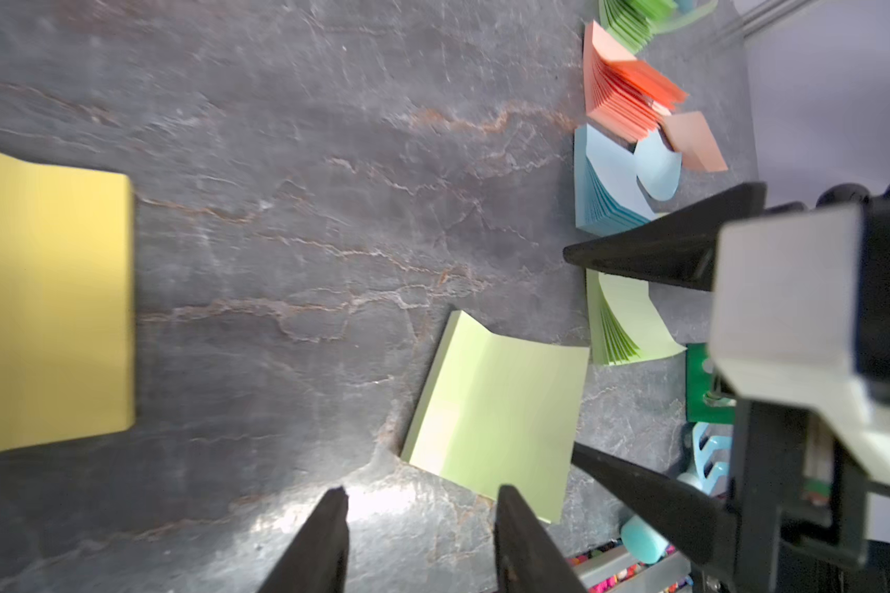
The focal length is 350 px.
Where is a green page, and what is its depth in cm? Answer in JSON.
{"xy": [498, 408], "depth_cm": 17.6}
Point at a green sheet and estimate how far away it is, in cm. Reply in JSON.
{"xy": [629, 335], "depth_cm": 24.6}
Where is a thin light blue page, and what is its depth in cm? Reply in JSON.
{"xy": [657, 163], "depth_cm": 35.3}
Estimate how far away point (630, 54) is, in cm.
32.2
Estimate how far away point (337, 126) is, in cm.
16.8
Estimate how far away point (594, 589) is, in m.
0.249
